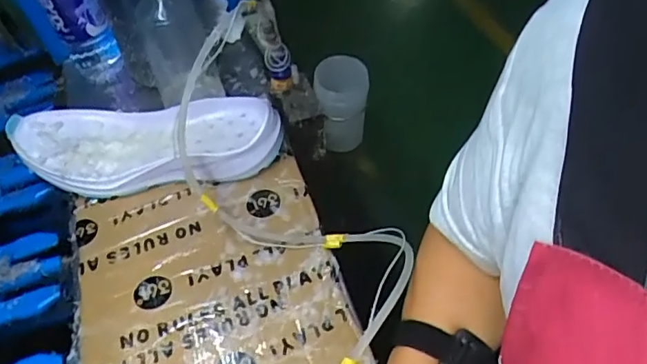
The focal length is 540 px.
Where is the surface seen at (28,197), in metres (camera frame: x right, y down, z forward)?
(-0.345, 0.018, 0.629)

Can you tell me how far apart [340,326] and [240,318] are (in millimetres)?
88

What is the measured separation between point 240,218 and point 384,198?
0.828 meters

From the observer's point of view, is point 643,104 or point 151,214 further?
point 151,214

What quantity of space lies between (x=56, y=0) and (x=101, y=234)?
271 mm

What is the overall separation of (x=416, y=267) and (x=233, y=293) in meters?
0.169

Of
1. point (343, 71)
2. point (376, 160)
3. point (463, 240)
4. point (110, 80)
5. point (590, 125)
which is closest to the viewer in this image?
point (590, 125)

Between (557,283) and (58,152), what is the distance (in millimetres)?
510

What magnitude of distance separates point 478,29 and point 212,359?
2.612ft

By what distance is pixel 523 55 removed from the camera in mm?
266

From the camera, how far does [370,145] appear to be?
110.5 centimetres

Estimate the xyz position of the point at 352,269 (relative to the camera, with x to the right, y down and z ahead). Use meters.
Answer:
(0.028, 0.083, 0.514)

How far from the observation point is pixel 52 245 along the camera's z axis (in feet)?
1.928

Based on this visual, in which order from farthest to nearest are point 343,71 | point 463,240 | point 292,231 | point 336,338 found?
point 343,71
point 292,231
point 336,338
point 463,240

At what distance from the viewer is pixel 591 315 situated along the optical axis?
23.1 centimetres

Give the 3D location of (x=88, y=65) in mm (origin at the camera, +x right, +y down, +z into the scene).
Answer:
(-295, -147, 677)

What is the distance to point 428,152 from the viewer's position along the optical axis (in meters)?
1.223

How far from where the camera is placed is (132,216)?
1.799 feet

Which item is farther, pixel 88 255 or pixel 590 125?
pixel 88 255

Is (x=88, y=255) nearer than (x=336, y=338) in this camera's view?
No

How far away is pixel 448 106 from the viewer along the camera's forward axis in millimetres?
1111

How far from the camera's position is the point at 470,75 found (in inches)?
43.42

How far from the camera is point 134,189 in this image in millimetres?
561
